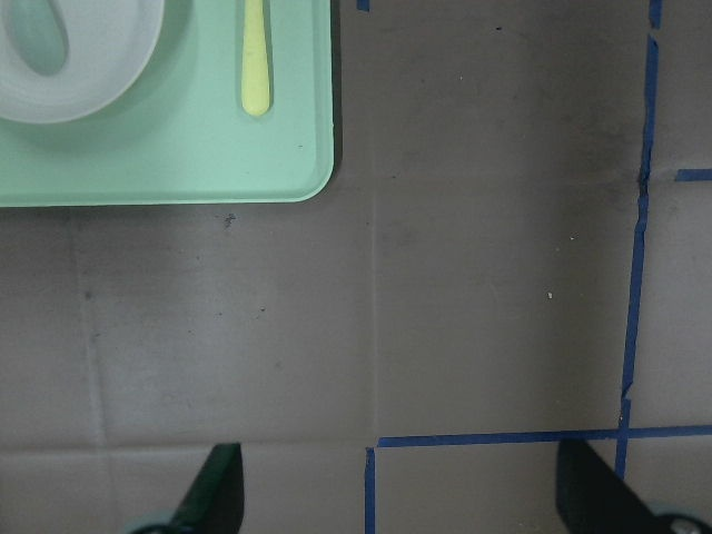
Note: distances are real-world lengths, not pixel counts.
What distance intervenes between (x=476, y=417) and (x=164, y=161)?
357mm

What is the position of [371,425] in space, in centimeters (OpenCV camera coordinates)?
(0.8, 15.0, 47.6)

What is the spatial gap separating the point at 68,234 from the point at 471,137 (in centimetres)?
35.0

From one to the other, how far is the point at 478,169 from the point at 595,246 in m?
0.126

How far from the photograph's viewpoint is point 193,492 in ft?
0.384

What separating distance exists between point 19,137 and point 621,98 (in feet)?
1.634

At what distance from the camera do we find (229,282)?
447 mm

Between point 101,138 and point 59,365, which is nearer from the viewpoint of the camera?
point 101,138

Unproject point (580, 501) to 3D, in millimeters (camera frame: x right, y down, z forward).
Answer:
(55, 60, 130)

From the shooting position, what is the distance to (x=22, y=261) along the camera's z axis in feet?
1.437

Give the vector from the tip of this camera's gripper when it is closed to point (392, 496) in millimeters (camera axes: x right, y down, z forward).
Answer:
(17, 163, 330)

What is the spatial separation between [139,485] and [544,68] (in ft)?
1.700

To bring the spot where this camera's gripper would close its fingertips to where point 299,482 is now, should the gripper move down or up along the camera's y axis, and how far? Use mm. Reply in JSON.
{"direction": "down", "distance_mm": 146}

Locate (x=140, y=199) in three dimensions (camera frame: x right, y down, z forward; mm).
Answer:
(-185, -53, 429)

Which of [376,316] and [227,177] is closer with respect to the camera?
[227,177]

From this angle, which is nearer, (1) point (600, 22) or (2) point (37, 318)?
(1) point (600, 22)

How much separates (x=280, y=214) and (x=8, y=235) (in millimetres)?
231

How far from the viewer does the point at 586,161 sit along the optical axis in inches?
17.27

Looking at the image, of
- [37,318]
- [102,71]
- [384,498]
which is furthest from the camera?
[384,498]

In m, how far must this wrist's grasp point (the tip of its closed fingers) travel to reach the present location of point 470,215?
0.312

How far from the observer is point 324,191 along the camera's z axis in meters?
0.435

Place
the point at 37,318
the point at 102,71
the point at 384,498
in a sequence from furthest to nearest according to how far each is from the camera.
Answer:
the point at 384,498, the point at 37,318, the point at 102,71

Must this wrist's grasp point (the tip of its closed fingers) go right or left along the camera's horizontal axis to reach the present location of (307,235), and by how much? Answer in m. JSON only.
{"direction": "left", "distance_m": 0.058}

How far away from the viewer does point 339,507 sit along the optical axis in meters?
0.490

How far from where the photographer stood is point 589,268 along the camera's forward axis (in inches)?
17.95

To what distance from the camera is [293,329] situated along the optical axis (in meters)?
0.457

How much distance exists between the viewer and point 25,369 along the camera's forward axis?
45.6cm
